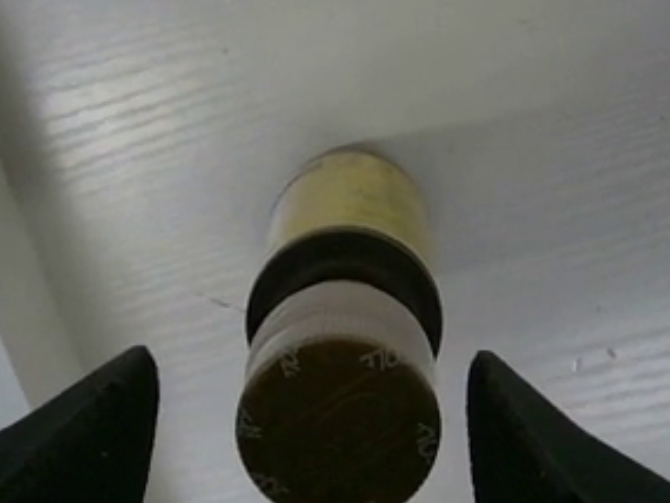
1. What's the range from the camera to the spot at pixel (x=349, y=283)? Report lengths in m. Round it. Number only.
0.14
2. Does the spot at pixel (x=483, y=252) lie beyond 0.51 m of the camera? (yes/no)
no
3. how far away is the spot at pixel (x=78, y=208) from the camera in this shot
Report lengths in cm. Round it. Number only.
27
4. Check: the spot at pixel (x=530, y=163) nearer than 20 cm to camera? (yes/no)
no
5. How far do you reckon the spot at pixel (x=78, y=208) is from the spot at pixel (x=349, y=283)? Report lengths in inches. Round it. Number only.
6
